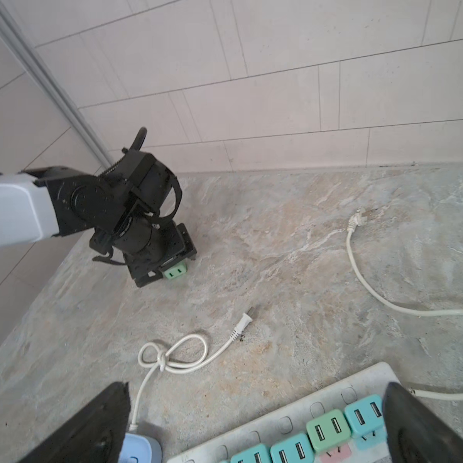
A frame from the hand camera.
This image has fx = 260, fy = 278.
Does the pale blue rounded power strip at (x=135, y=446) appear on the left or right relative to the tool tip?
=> left
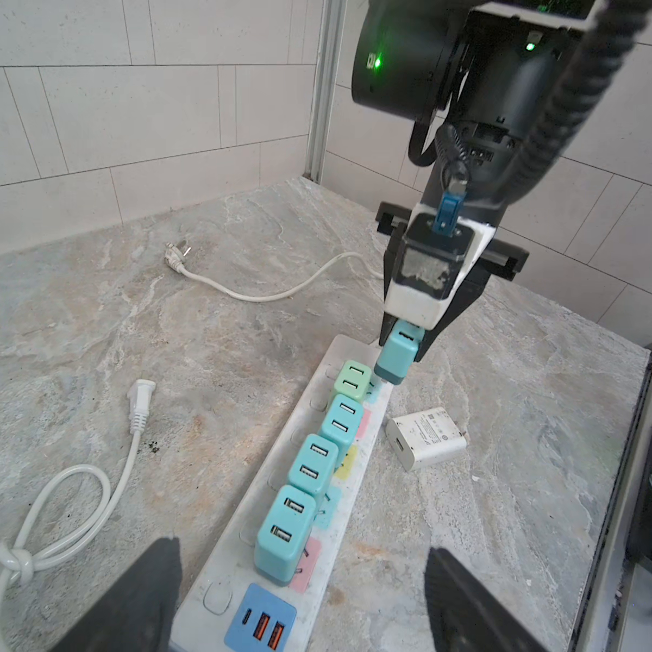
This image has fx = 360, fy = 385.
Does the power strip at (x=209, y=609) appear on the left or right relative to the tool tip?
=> left
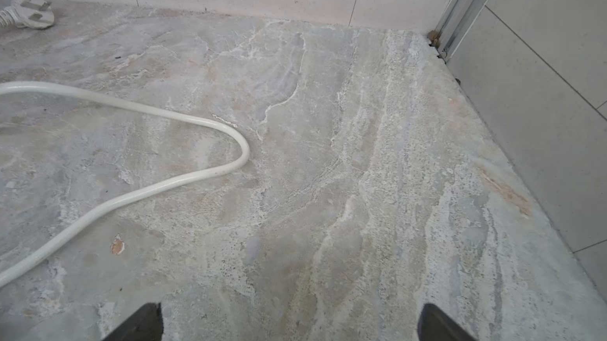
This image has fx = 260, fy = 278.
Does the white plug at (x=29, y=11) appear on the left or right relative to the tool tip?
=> left
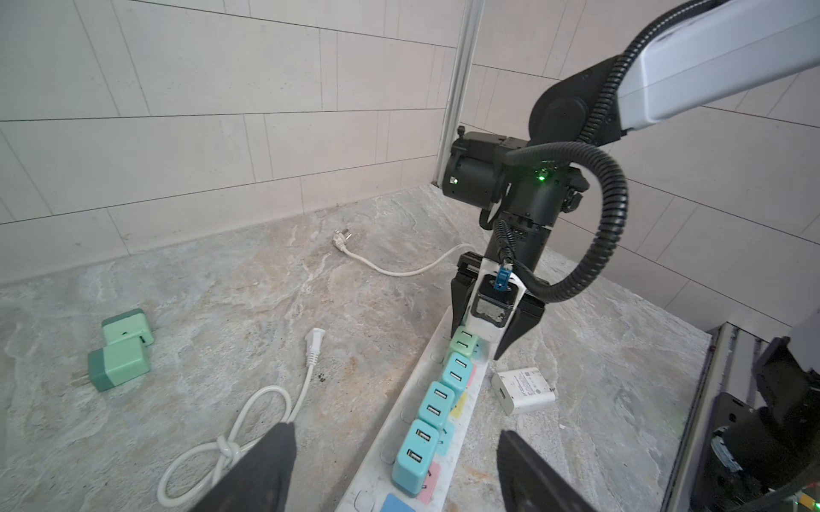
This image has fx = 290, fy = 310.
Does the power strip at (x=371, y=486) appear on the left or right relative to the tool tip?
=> left
